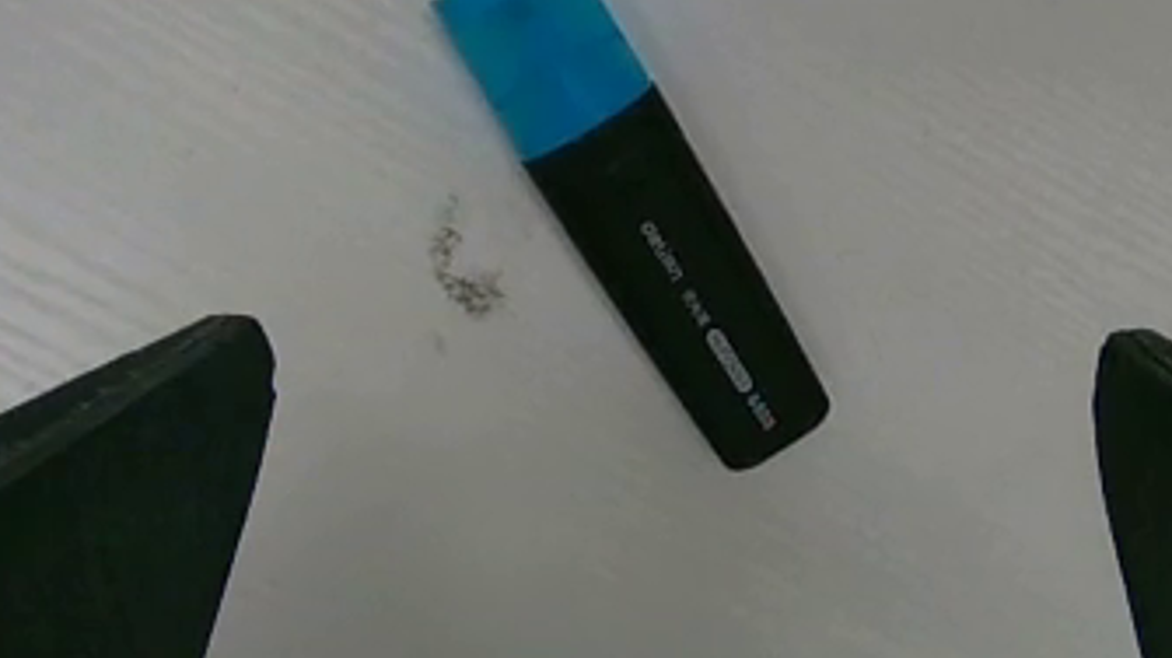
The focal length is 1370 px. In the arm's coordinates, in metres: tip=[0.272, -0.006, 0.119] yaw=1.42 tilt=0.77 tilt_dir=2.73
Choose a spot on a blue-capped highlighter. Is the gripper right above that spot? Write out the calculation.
Blue-capped highlighter: at (603, 145)
Spot straight below the gripper: (567, 212)
Offset right in the picture: about 0.006 m
Offset up in the picture: about 0.012 m
Picture right, in the arm's axes = (cos(yaw), sin(yaw)) = (cos(1.42), sin(1.42)) = (0.150, 0.989)
Picture up, in the arm's axes = (-sin(yaw), cos(yaw)) = (-0.989, 0.150)
Move = offset right * picture right + offset up * picture up = 0.006 * (0.150, 0.989) + 0.012 * (-0.989, 0.150) = (-0.011, 0.008) m
Goal = tip + move = (0.272, -0.006) + (-0.011, 0.008) = (0.261, 0.002) m
Distance to move = sqrt((-0.011)^2 + 0.008^2) = 0.014 m
Lined up (within 0.02 m)? 0.014 < 0.02, so yes
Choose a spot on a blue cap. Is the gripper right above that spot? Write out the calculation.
Blue cap: at (533, 29)
Spot straight below the gripper: (567, 212)
Offset right in the picture: about -0.006 m
Offset up in the picture: about 0.031 m
Picture right, in the arm's axes = (cos(yaw), sin(yaw)) = (cos(1.42), sin(1.42)) = (0.150, 0.989)
Picture up, in the arm's axes = (-sin(yaw), cos(yaw)) = (-0.989, 0.150)
Move = offset right * picture right + offset up * picture up = -0.006 * (0.150, 0.989) + 0.031 * (-0.989, 0.150) = (-0.032, -0.001) m
Goal = tip + move = (0.272, -0.006) + (-0.032, -0.001) = (0.240, -0.007) m
Distance to move = sqrt((-0.032)^2 + (-0.001)^2) = 0.032 m
Lined up (within 0.02 m)? 0.032 >= 0.02, so no
